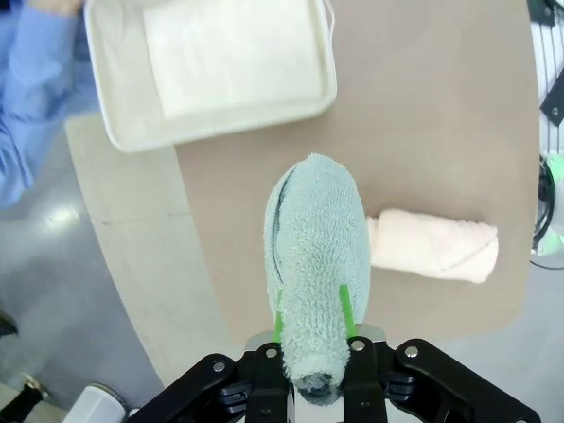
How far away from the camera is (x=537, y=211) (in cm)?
59.1

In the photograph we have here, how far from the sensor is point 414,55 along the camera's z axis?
430 millimetres

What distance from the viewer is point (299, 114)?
35.0 centimetres

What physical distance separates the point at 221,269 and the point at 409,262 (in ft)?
1.053

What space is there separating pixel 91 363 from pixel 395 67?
2793mm

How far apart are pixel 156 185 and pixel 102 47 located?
1.211 m

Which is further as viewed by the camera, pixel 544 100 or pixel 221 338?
pixel 221 338

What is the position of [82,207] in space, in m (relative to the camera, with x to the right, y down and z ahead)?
(-1.090, -0.023, 1.663)

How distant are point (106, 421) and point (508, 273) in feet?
9.142

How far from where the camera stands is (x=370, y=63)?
0.444 m

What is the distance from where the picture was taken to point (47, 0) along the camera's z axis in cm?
28.7

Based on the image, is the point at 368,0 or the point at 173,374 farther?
the point at 173,374

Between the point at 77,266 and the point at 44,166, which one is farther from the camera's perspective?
the point at 77,266

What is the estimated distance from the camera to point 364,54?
0.441 meters

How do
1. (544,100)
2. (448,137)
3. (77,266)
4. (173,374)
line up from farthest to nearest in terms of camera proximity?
(173,374), (77,266), (544,100), (448,137)

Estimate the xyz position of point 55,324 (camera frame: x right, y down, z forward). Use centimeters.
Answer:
(-172.9, 85.9, 212.0)

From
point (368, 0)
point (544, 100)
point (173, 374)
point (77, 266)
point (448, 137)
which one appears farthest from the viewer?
point (173, 374)

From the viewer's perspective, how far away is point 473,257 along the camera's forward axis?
457 millimetres

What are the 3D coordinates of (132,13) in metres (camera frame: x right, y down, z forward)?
(-0.223, -0.296, 0.418)

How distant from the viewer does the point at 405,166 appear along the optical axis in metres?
0.492

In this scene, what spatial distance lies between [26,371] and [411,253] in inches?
152.06

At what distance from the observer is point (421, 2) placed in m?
0.398

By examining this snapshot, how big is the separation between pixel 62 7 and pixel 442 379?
1.608 ft
